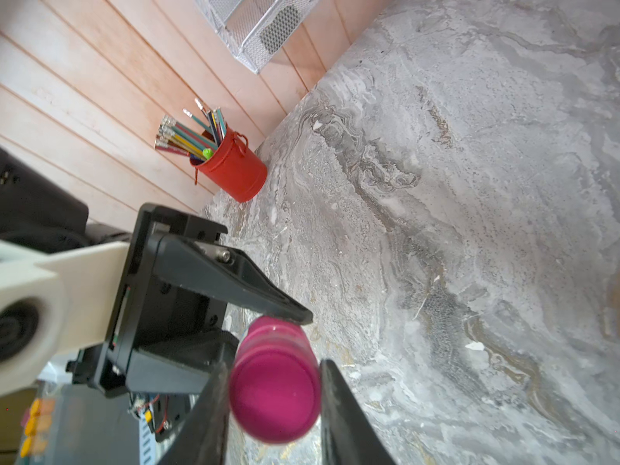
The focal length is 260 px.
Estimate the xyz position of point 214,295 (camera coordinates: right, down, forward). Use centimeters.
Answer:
(-4.8, 2.9, 12.3)

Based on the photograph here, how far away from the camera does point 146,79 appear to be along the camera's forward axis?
450 millimetres

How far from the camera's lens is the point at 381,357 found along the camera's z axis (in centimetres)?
28.0

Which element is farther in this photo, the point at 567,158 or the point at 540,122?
the point at 540,122

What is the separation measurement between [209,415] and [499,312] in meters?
0.266

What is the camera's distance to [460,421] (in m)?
0.233

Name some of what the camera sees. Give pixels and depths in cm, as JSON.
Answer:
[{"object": "red cup", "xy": [232, 169], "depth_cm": 45.0}, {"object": "lid", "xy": [273, 398], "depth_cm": 8.5}]

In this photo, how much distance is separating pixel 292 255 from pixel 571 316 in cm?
28.3

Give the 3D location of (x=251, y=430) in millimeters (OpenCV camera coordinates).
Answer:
(-20, 61, 85)

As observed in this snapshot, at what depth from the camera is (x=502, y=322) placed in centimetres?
24.8

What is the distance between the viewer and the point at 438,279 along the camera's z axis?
0.286 meters

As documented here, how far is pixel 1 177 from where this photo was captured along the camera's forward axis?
11.4 cm

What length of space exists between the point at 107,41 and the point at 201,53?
0.156 meters

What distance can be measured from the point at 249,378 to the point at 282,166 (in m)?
0.444

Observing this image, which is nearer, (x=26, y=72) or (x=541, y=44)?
(x=541, y=44)

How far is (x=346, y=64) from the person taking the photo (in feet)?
1.726

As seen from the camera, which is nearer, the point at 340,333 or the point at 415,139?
the point at 340,333

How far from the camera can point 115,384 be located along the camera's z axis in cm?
13.0
